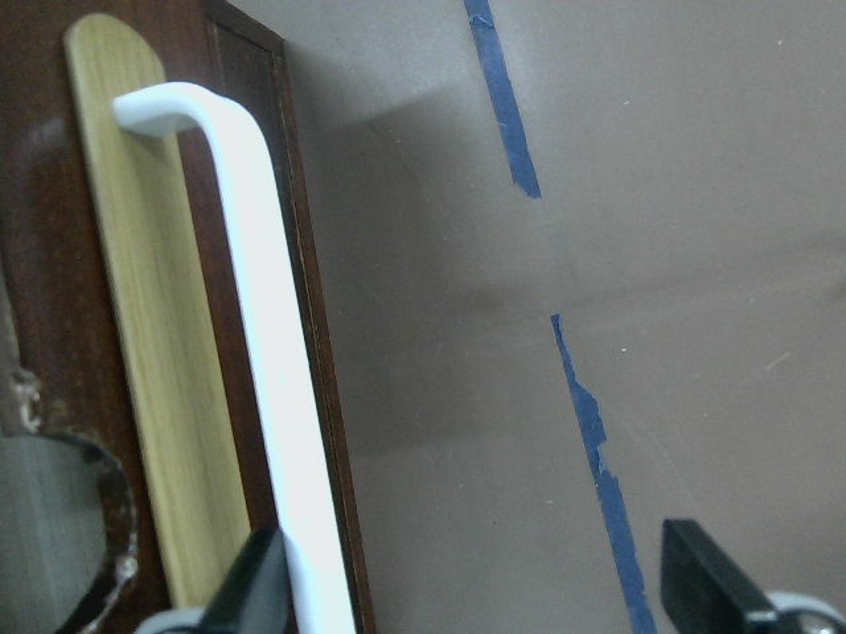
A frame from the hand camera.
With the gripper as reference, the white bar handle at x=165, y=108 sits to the left.
